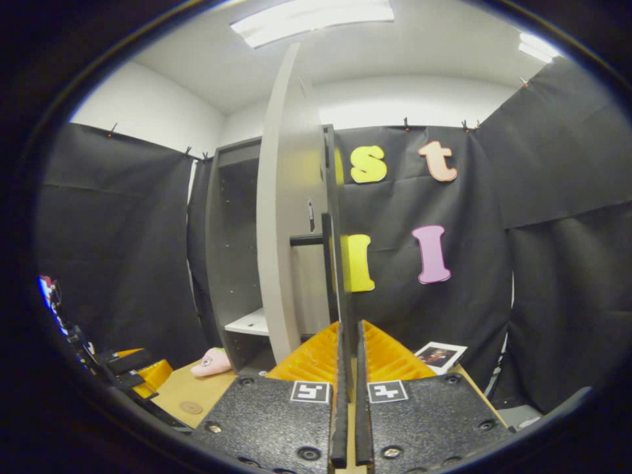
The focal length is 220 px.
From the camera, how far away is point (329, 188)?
481 millimetres

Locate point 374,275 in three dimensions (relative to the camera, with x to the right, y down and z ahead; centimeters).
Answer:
(25.3, 19.2, 88.1)

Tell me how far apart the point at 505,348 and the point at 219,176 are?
1471 millimetres

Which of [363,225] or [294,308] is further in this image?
[363,225]

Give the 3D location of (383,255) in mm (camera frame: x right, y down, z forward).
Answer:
(295, 90, 884)

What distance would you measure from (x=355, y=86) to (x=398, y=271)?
1.501 meters

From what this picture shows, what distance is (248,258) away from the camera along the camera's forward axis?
665 mm

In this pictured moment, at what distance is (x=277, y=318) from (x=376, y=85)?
1.698m

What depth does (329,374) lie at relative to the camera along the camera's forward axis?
0.077m

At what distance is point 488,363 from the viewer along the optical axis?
0.611 meters

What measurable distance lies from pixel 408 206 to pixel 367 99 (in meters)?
0.930

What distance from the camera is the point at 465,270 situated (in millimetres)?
737

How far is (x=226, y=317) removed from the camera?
0.518 meters

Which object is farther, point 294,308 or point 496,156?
point 496,156

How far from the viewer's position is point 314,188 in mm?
291

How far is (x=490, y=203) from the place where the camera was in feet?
2.312

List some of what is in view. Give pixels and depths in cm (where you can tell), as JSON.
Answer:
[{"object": "door", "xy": [284, 218], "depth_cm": 15.1}, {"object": "small round coaster", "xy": [190, 407]}, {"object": "photo card", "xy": [441, 355], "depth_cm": 49.0}]

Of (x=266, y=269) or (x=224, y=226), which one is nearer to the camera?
(x=266, y=269)
